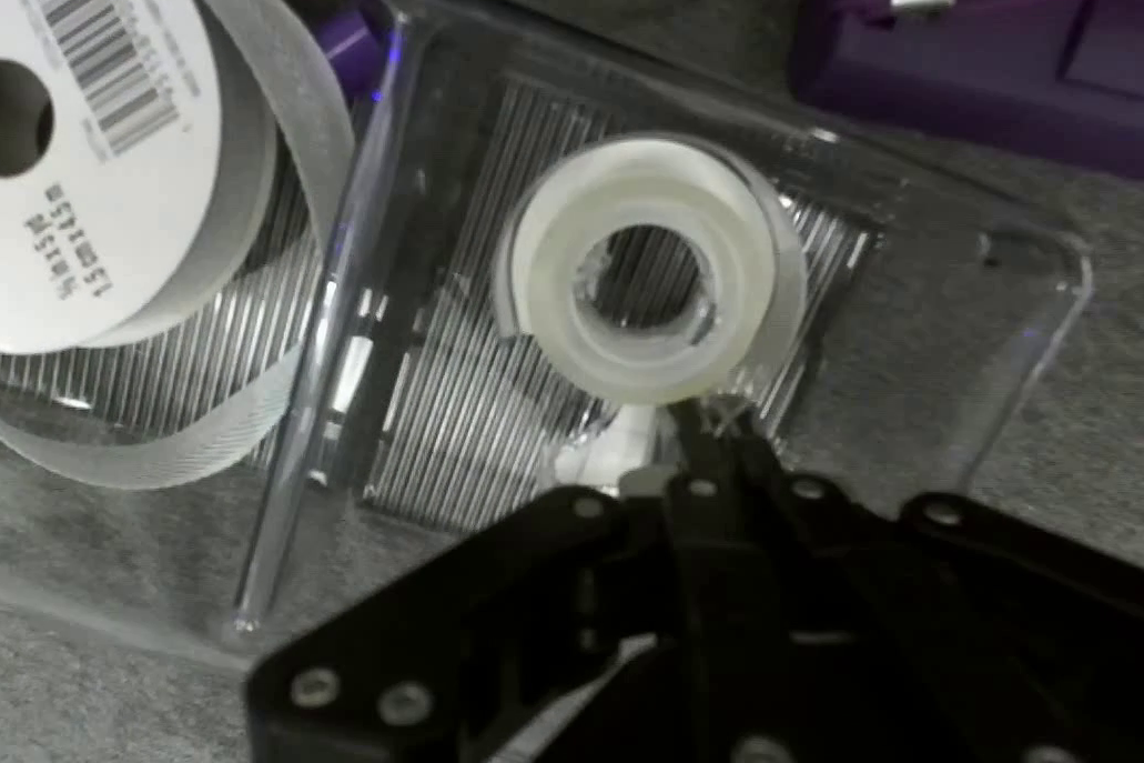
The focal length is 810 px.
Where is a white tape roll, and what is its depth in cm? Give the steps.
Pixel: (567, 263)
Endpoints: (492, 308), (797, 230)
Size in the image = sqrt((797 - 492)**2 + (308 - 230)**2) = 315 px
Physical size ~ 6.5 cm
Distance = focal length * physical size / size in the image = 810 * 6.5 / 315 = 16.7 cm
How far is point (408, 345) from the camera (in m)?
0.189
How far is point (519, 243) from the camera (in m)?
0.164
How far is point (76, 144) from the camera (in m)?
0.136
